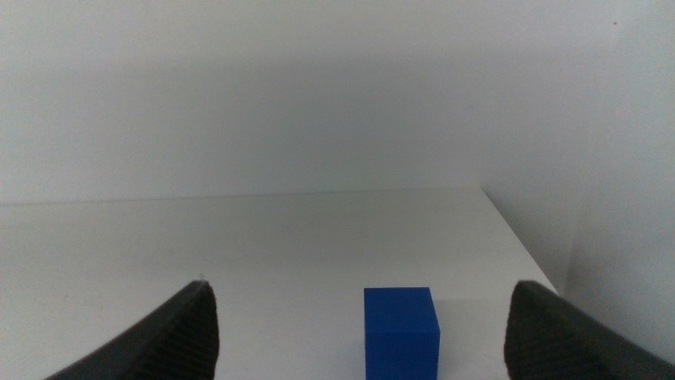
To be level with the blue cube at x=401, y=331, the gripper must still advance 0.164 m.
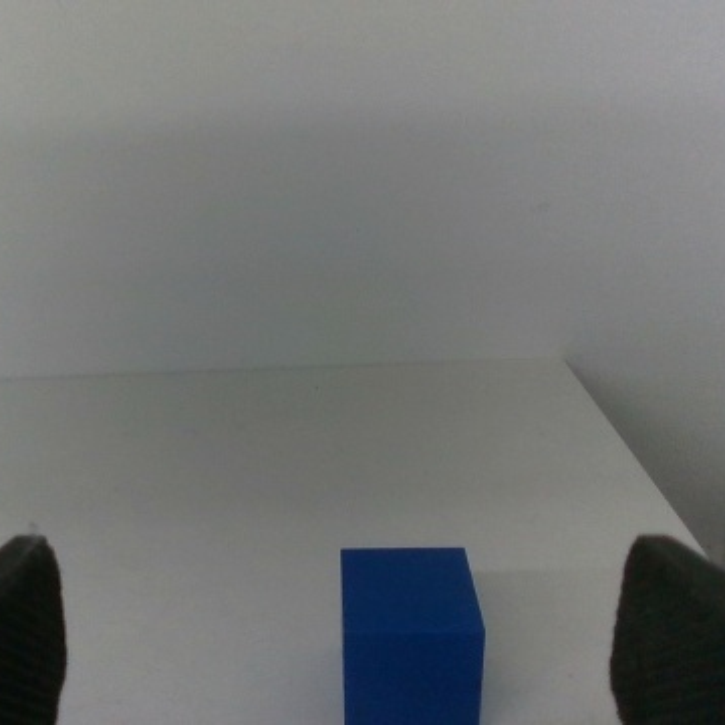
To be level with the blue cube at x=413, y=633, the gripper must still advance 0.165 m.
